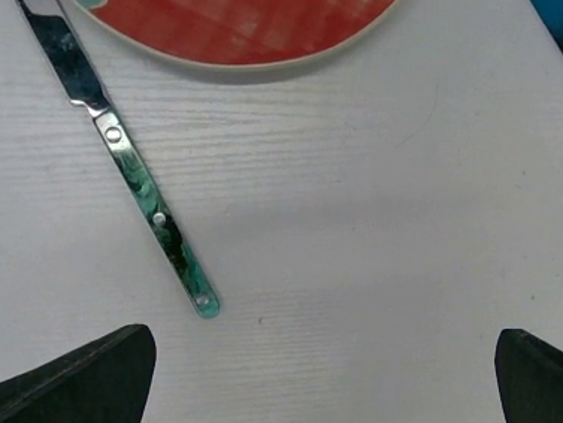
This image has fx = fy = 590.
After exchanging the two side halves of this picture, would the right half contain the knife located at <39, 2>?
yes
If arms enter from the left and right edges of the photo and the nearer arm always does the grasp, should the right arm take the knife located at <39, 2>?
no
